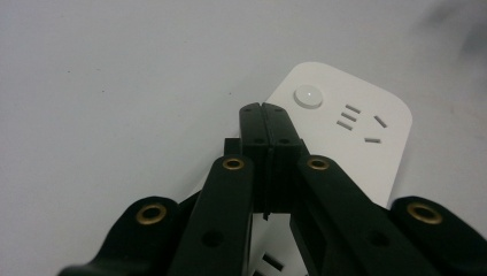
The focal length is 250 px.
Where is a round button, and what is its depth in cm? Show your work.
Pixel: (308, 97)
Endpoints: (294, 97), (322, 97)
Size in the image = 322 - 294 = 28 px
True size ≈ 1.4 cm
Depth = focal length × true size / size in the image = 250 × 1.4 / 28 = 12.5 cm
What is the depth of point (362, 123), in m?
0.120
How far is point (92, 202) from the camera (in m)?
0.123
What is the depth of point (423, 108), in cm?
17.1
